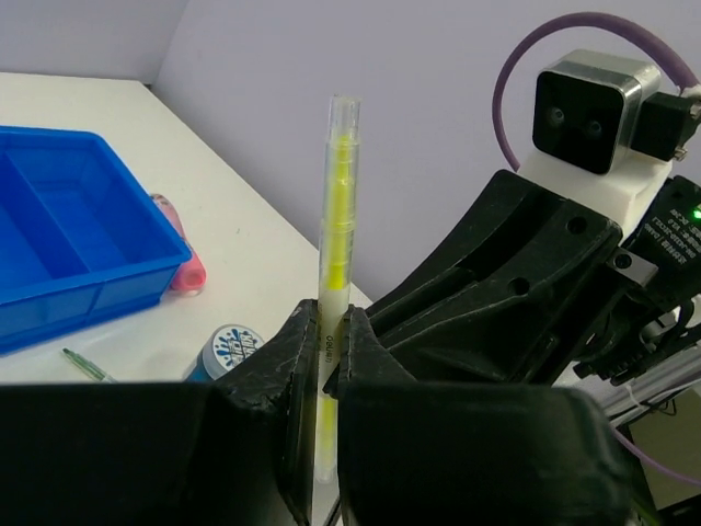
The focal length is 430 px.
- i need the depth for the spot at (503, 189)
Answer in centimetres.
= 19.0
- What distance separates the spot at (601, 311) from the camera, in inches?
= 7.1
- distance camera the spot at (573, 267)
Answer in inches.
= 6.4
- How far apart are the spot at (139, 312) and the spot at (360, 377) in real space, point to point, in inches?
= 17.3
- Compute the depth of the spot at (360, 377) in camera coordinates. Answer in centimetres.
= 8.4
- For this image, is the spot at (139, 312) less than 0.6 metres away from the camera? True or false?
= True
